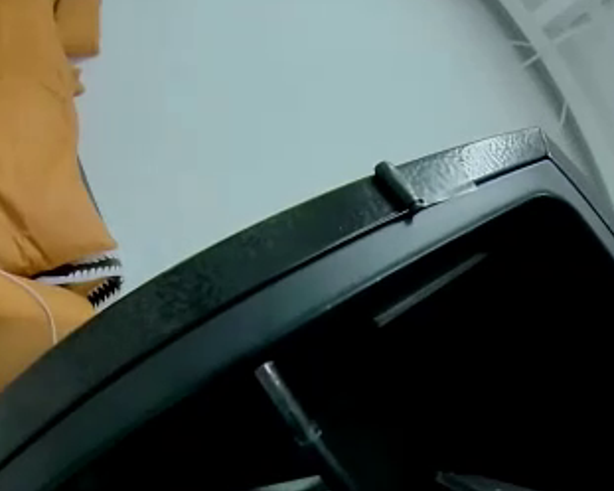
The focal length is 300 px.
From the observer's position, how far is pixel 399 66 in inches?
43.27

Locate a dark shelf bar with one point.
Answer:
(348, 490)

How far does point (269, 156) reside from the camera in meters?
0.882

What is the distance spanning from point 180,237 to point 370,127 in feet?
2.150

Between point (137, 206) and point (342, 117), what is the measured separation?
0.642 m

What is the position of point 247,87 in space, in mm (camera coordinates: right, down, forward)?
(-194, -491, 948)

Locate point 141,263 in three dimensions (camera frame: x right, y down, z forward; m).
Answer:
(-0.417, 0.028, 0.749)

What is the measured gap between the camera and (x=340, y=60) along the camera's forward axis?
1.050 m

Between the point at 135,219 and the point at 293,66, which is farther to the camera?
the point at 293,66

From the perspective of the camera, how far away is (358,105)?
39.17 inches

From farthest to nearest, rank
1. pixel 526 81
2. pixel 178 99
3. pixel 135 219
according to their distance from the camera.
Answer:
pixel 526 81 > pixel 178 99 > pixel 135 219

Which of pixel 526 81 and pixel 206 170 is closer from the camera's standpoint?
pixel 206 170

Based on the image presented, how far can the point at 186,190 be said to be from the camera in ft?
2.694

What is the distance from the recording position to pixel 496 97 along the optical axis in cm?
118.3

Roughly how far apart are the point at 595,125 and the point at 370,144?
1.348 m

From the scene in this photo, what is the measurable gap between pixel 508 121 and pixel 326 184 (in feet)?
3.095

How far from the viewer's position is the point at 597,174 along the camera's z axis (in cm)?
121.1

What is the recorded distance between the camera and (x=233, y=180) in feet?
2.777
